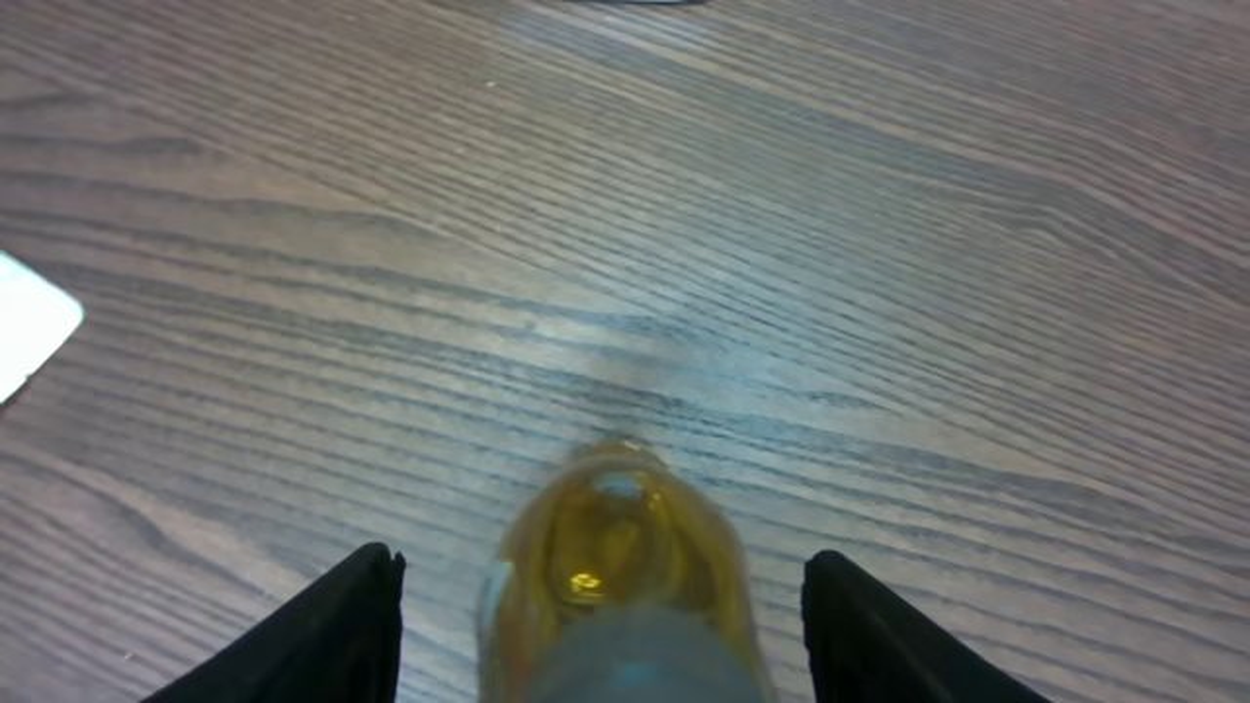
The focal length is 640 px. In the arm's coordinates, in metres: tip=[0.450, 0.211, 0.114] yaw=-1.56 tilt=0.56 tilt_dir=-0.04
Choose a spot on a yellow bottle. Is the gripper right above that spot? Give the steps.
Yellow bottle: pixel (616, 557)
Going straight down, the gripper lands at: (610, 505)
Gap right in the image ≈ 0.001 m
Gap up in the image ≈ -0.014 m
Image right, in the arm's axes = (cos(yaw), sin(yaw)) = (cos(-1.56), sin(-1.56)) = (0.011, -1.000)
Image up, in the arm's axes = (-sin(yaw), cos(yaw)) = (1.000, 0.011)
Move = gap right × image right + gap up × image up = 0.001 × (0.011, -1.000) + (-0.014) × (1.000, 0.011) = (-0.014, -0.001) m
Target = tip + move = (0.450, 0.211) + (-0.014, -0.001) = (0.436, 0.210) m
Length of the move = √((-0.014)² + (-0.001)²) = 0.014 m
Lined up (within 0.02 m)? 0.014 < 0.02, so yes
